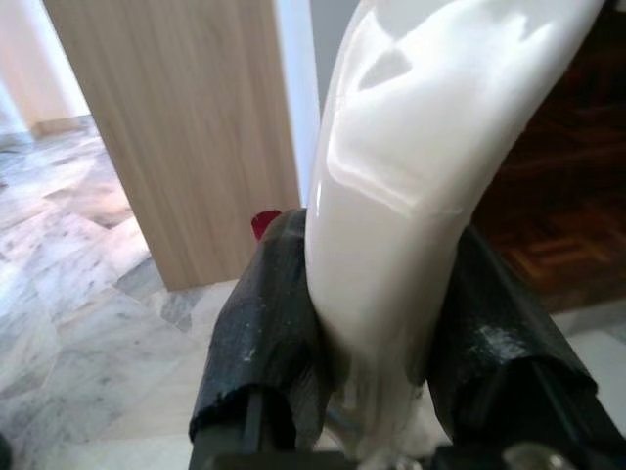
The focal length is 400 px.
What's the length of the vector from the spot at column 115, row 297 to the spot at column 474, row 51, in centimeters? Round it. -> 140
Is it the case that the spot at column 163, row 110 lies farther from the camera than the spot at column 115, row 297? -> Nope.
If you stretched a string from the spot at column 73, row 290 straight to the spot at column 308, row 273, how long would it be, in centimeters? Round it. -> 151
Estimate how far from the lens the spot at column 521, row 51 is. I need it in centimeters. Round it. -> 7
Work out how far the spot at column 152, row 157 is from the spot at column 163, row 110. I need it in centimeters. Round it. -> 13
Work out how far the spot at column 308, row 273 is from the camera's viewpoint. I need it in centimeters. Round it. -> 7
